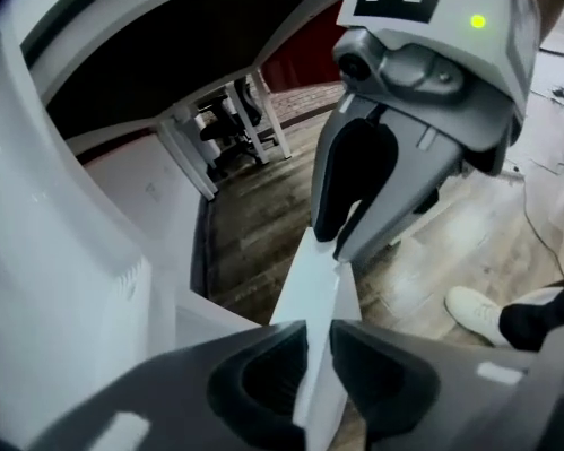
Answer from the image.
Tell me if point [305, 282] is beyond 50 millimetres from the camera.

yes

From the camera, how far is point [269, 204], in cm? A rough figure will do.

around 97 centimetres

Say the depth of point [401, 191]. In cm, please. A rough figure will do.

around 7 centimetres

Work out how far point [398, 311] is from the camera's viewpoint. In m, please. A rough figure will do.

around 0.37 metres

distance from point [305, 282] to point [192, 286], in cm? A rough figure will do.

around 64 centimetres

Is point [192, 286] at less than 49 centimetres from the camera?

no

